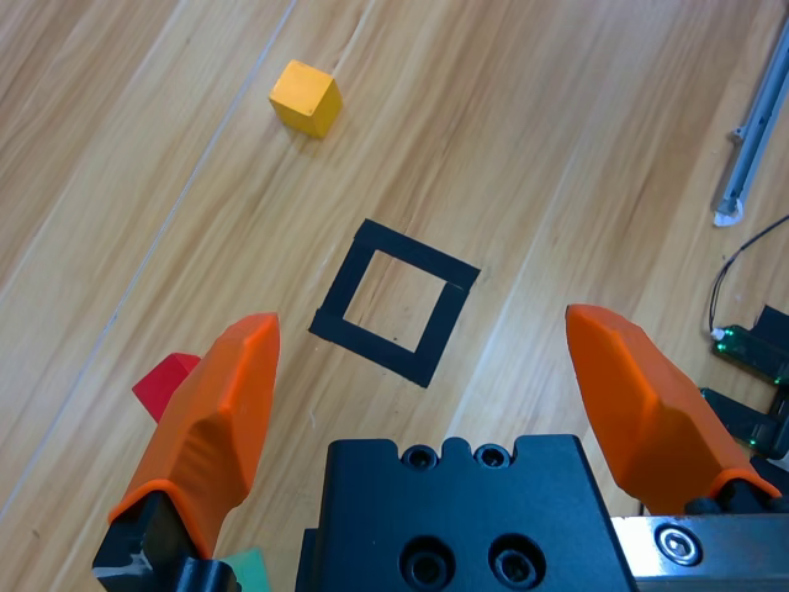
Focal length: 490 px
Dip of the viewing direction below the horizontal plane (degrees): 78
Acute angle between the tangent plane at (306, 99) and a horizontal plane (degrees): 3
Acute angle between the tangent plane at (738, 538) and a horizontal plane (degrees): 45
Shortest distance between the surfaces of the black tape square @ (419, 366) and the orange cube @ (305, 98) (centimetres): 8.0
